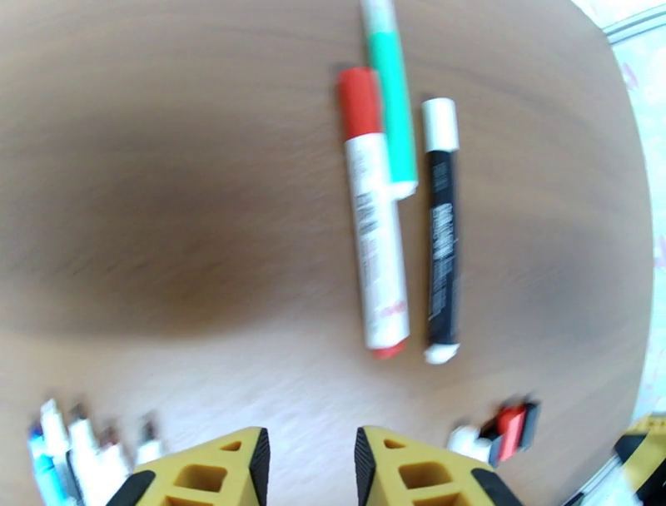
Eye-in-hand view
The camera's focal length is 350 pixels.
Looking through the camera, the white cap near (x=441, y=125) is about 6.8 in away.
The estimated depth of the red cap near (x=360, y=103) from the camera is 6.1 in.
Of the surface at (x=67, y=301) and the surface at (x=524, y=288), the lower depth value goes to the surface at (x=67, y=301).
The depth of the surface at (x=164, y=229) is 5.7 in.
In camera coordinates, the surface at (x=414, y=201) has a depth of 7.1 in.
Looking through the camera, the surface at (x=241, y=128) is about 6.1 in away.
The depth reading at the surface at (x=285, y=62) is 6.3 in.
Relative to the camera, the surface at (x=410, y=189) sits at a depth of 6.5 in.
